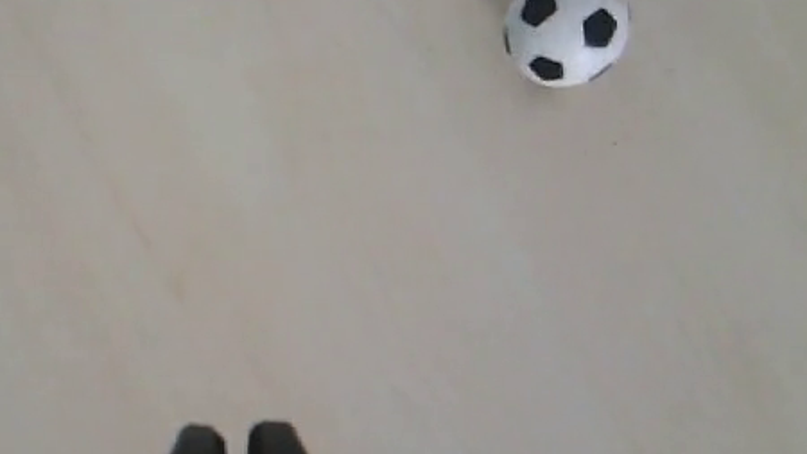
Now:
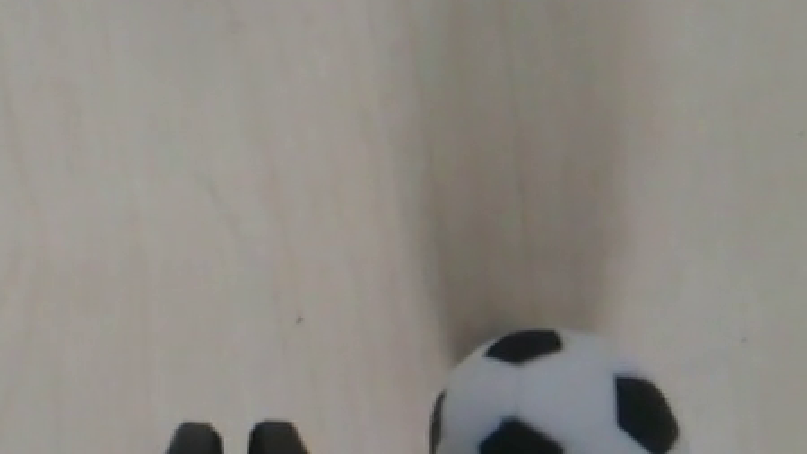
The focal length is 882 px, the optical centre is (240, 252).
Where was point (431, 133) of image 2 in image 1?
out of view
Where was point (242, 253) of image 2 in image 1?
[395, 36]
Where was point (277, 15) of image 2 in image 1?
out of view
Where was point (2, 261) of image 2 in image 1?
[284, 79]
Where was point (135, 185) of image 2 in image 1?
[336, 24]
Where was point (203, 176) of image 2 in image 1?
[366, 8]
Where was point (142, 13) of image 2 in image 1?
out of view
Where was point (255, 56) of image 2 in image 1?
out of view
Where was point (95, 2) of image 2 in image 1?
out of view
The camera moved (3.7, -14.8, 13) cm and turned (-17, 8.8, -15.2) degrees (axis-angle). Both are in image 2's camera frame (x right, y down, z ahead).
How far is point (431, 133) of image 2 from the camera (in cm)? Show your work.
In image 1: out of view, so can't triangulate
Estimated depth ≈ 13.8 cm
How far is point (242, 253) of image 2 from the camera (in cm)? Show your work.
In image 1: (395, 36)
Lens distortion: small
Without the rotation = (395, 36) rotated by (17, -8.8, 15.2) degrees = (362, -224)
Shift in y = -224 − 253 = -477 px
Pixels from centre = -224 − 252 = -476 px
Depth = (focal length × move down − pixels from centre × move ahead) / shift = (882 × (-14.8) − (-476) × 13) / (-477) = (-13053.6 − (-6188)) / (-477) = -6865.6 / (-477) = 14.4 cm
